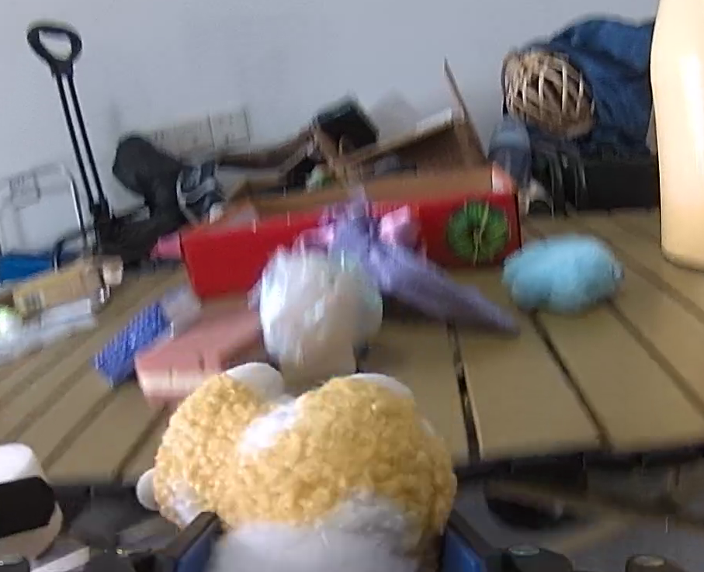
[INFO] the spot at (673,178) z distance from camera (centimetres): 45.4
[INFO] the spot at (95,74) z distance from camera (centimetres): 128.3
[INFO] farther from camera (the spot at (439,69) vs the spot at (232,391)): spot at (439,69)
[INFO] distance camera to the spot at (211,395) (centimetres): 15.4
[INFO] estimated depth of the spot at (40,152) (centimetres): 133.5
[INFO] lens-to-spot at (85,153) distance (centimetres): 110.8
